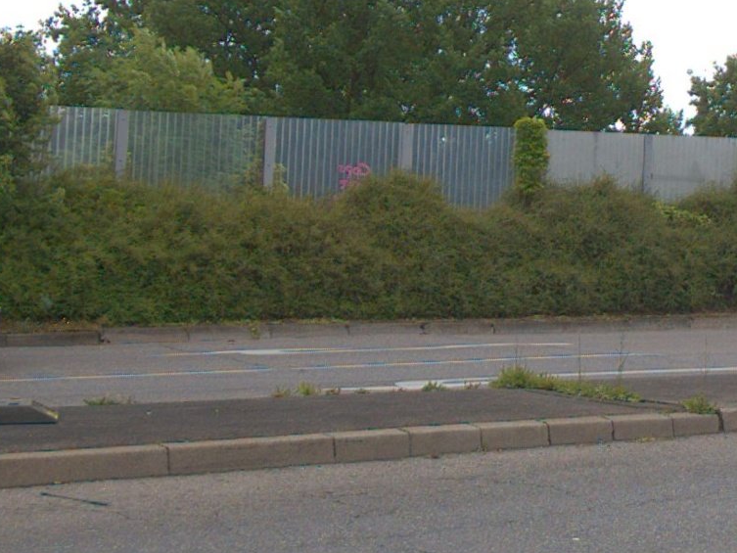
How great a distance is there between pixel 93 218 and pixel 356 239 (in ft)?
11.2

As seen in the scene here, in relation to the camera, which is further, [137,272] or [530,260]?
[530,260]

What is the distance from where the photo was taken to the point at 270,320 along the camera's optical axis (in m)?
19.8

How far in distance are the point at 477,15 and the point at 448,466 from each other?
38099 mm

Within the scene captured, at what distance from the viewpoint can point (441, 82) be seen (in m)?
41.9

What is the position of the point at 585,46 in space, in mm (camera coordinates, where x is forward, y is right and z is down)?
(43780, 6042, -6135)

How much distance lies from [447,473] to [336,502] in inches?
42.4

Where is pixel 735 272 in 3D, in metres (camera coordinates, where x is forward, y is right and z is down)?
(22.58, 5.32, -0.04)

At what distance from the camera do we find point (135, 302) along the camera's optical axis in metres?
19.1

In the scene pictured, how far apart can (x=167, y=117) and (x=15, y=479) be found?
47.5 ft

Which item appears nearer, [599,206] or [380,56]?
[599,206]

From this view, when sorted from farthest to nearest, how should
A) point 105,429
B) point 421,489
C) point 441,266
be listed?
point 441,266 > point 105,429 > point 421,489

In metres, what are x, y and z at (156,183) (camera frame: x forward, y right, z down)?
(22.43, -2.91, -1.23)

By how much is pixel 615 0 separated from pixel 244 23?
11294 mm

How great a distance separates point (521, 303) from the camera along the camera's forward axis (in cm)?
2110

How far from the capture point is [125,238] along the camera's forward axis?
19.4 m

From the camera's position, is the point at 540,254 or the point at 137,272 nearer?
the point at 137,272

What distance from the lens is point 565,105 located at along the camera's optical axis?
51.5 meters

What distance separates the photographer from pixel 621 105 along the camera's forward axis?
44.4m

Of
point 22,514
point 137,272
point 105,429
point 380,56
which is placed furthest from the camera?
point 380,56

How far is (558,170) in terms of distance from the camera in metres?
23.3

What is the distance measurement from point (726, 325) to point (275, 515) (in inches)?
586

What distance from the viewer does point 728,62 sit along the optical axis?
225 feet
